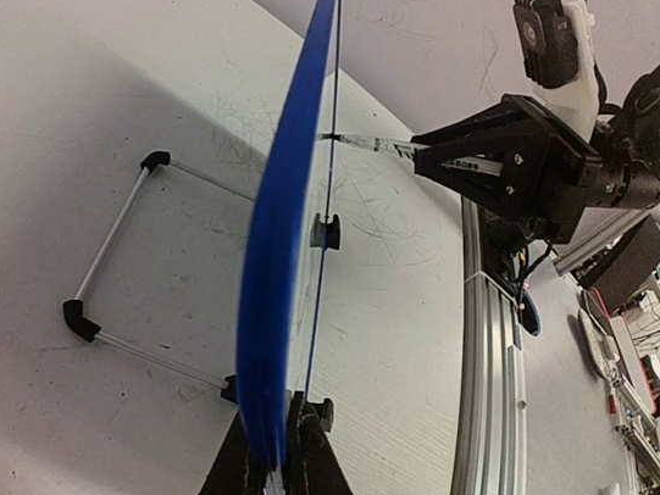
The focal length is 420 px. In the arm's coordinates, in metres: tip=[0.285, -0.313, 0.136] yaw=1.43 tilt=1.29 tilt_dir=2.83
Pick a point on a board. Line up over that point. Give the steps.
Board: at (292, 229)
Spot straight below the gripper: (140, 472)
Offset right in the picture ≈ -0.033 m, after correcting for the viewing angle (in raw pixels, the point is right of the landing spot)
Offset up in the picture ≈ 0.004 m
Picture right, in the arm's axes = (cos(yaw), sin(yaw)) = (cos(1.43), sin(1.43)) = (0.140, 0.990)
Picture up, in the arm's axes = (-sin(yaw), cos(yaw)) = (-0.990, 0.140)
Move = offset right * picture right + offset up * picture up = -0.033 * (0.140, 0.990) + 0.004 * (-0.990, 0.140) = (-0.009, -0.032) m
Target = tip + move = (0.285, -0.313) + (-0.009, -0.032) = (0.276, -0.345) m
Length of the move = sqrt((-0.009)^2 + (-0.032)^2) = 0.033 m
Lined up already (within 0.02 m)? 0.033 >= 0.02, so no
